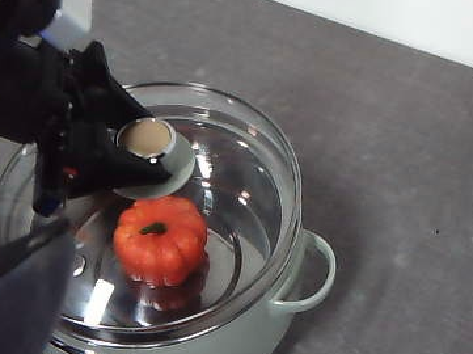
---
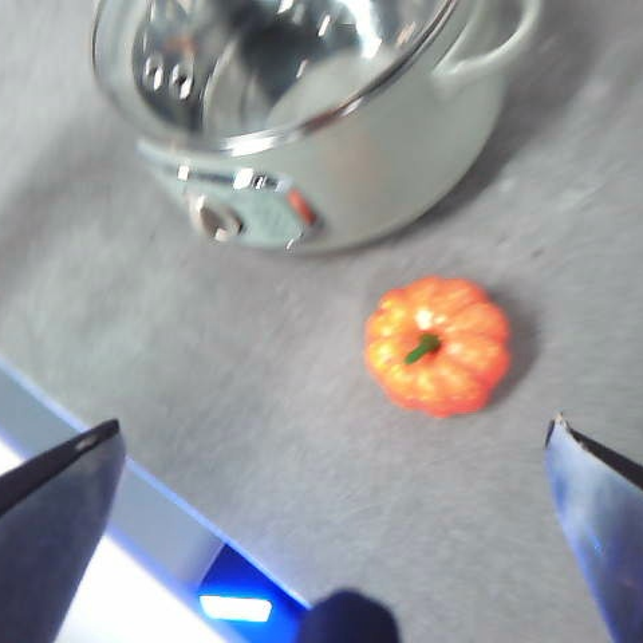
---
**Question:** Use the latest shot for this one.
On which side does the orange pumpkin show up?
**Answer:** right

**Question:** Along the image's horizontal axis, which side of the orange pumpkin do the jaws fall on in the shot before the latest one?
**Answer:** right

